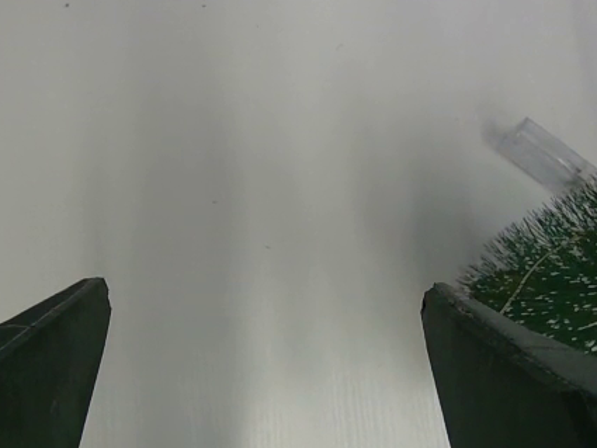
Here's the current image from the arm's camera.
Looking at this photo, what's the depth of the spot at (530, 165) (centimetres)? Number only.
45.1
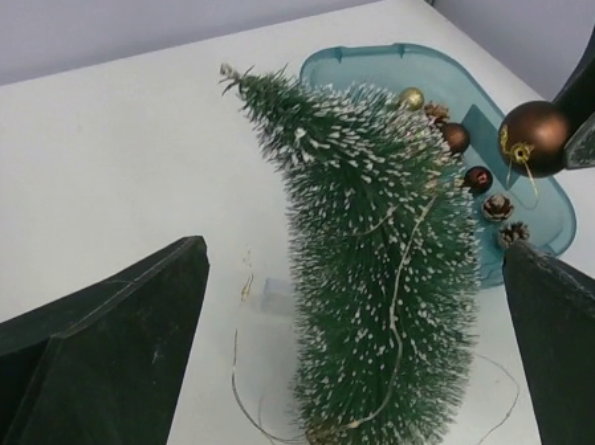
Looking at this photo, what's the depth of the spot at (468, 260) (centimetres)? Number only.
23.5
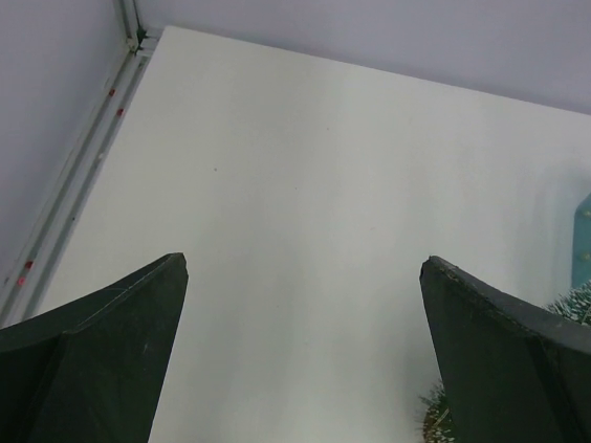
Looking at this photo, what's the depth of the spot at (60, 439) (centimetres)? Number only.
7.7
